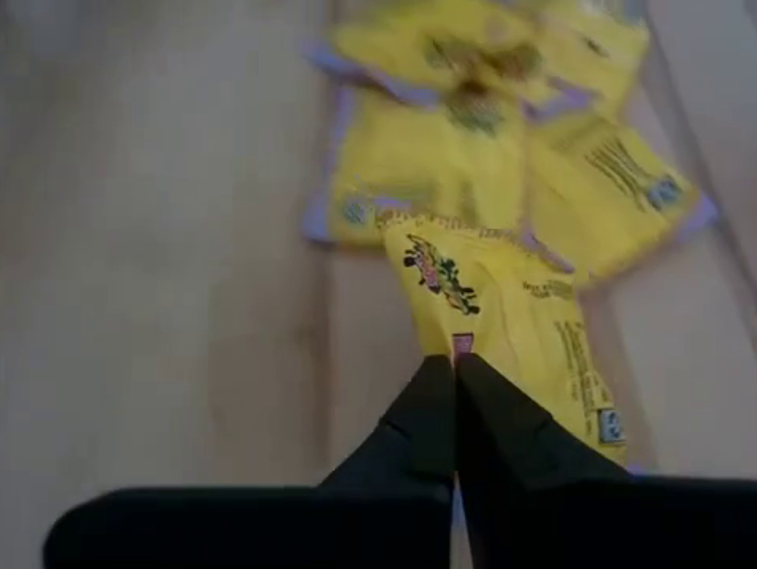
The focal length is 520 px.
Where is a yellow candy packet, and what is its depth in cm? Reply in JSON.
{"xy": [616, 204], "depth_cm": 17.9}
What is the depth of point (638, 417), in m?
0.151
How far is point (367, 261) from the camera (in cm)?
17.8
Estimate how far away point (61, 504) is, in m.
0.136
